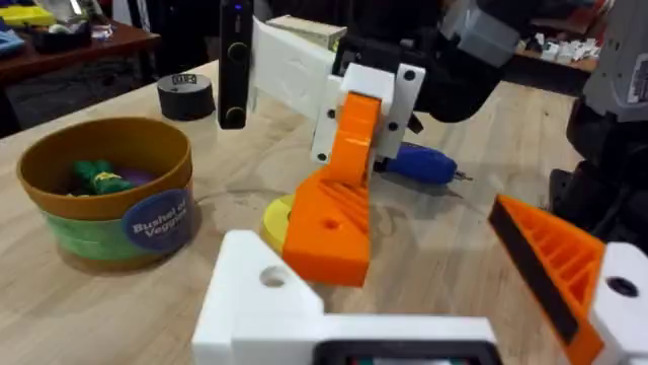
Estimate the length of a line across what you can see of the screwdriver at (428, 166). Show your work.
Actual size ≈ 4.6 cm
Edge pixels: (424, 183), (433, 149)
Size in the image = sqrt((433 - 424)^2 + (183 - 149)^2) = 35 px
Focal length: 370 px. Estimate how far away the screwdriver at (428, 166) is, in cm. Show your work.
Distance from the camera = focal length * actual size / size in the image = 370 * 4.6 / 35 = 48.6 cm
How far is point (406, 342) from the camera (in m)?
0.103
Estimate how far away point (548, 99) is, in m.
0.798
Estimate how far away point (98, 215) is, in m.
0.286
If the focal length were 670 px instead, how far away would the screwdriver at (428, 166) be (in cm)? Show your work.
Distance from the camera = focal length * actual size / size in the image = 670 * 4.6 / 35 = 88.1 cm
